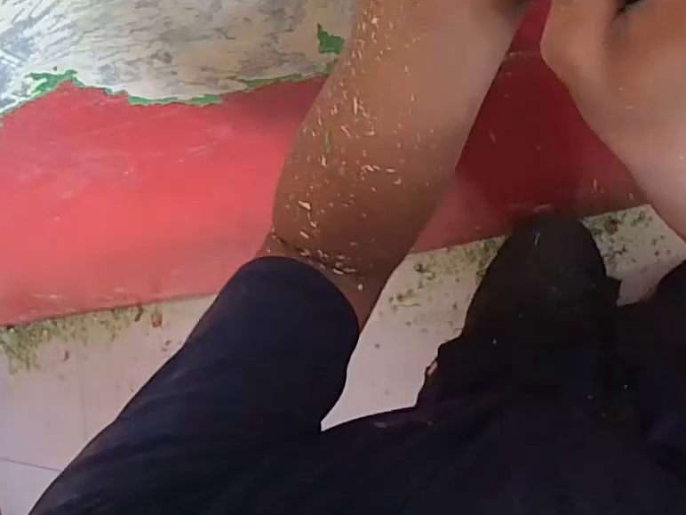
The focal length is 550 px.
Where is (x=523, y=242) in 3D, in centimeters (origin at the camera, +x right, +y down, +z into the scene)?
(28.4, -2.0, 83.1)

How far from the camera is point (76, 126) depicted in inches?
15.82

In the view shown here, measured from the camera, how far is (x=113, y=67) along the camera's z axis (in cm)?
33.8

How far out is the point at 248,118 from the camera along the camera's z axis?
17.15 inches

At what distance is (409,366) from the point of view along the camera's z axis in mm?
1019

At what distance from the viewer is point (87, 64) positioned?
1.071 feet

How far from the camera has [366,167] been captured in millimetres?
239

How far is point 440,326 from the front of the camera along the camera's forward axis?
100.3cm

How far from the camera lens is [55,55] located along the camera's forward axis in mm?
306

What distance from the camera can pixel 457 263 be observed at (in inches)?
39.57
